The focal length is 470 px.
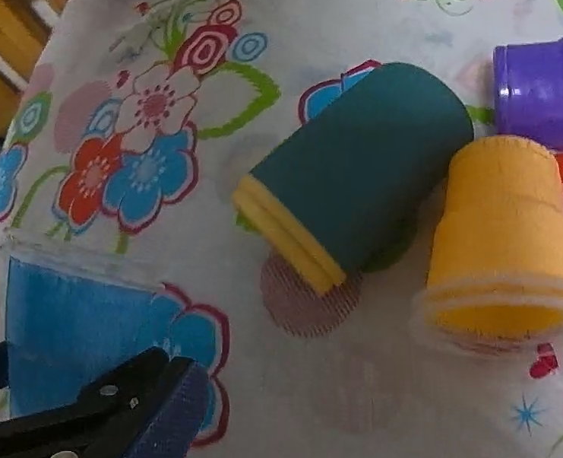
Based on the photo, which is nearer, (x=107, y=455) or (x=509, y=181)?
(x=107, y=455)

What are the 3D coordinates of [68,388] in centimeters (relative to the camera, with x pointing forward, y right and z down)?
(16.5, -8.7, 6.0)

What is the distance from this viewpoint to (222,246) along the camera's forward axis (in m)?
0.260

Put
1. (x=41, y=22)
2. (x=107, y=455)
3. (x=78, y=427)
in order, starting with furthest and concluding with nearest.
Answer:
(x=41, y=22) > (x=78, y=427) > (x=107, y=455)

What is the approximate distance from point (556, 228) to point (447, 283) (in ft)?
0.152

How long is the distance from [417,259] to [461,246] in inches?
2.49

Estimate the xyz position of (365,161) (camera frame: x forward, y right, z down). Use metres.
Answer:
(0.195, 0.035, -0.029)

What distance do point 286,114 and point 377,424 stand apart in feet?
0.600

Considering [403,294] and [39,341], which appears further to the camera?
[403,294]

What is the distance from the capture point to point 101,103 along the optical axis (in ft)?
1.120

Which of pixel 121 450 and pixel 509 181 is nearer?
pixel 121 450

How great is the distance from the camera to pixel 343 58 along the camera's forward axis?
28.4cm

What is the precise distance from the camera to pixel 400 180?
0.196 metres

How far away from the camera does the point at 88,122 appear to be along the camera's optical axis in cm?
33.8

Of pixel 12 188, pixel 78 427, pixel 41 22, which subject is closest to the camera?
pixel 78 427

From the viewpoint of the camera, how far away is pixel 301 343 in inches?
8.92

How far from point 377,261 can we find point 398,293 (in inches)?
0.77

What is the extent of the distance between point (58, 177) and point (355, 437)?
0.899ft

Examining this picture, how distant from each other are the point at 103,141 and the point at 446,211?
0.824ft

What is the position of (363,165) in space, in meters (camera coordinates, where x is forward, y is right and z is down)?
(0.194, 0.034, -0.027)

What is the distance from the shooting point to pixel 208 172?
28.2 cm

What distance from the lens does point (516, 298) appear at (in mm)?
136

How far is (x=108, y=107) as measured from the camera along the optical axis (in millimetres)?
337
